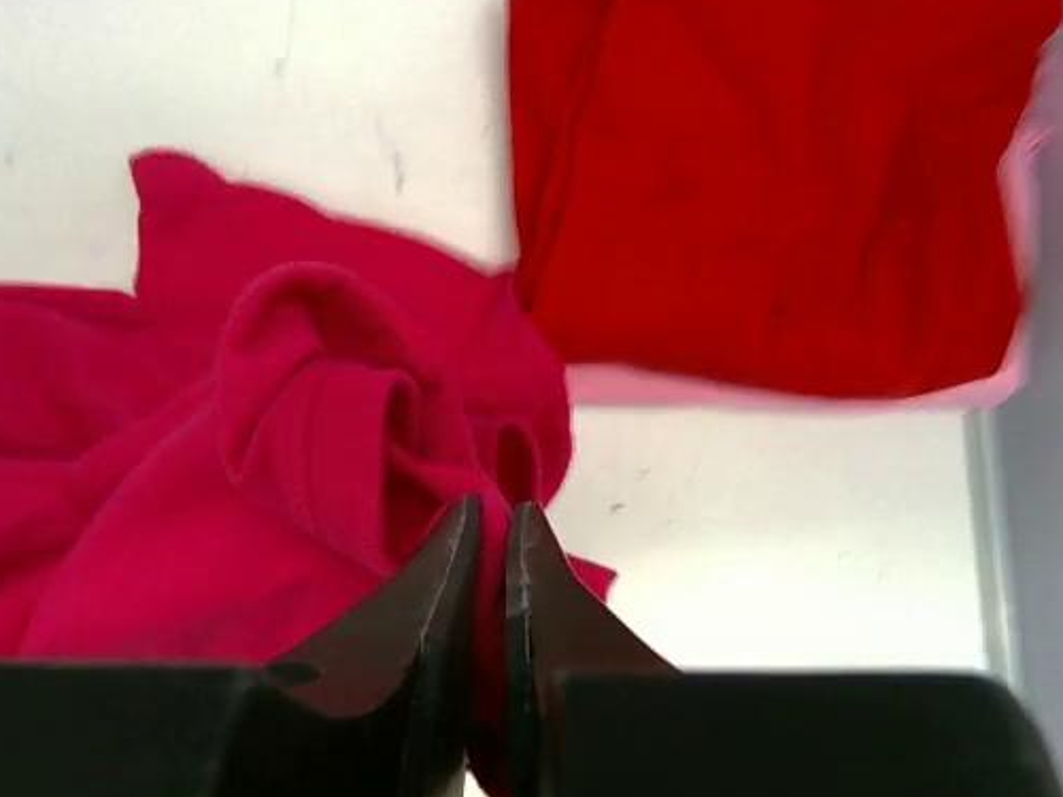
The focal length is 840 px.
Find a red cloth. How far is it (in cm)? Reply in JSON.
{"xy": [766, 115], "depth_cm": 35.2}
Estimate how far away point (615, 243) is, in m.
0.345
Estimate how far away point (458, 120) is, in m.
0.390
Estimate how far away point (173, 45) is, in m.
0.371
